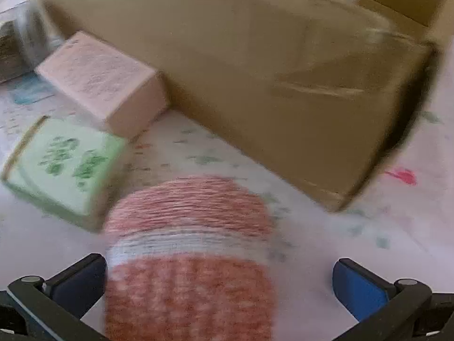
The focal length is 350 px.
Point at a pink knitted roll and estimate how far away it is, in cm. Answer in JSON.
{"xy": [190, 285], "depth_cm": 10.8}
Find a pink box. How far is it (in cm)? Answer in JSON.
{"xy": [119, 89], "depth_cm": 17.0}
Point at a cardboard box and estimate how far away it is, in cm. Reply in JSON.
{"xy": [297, 76], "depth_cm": 11.3}
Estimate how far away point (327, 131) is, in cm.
12.4
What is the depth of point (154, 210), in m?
0.12
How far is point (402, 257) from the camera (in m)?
0.15
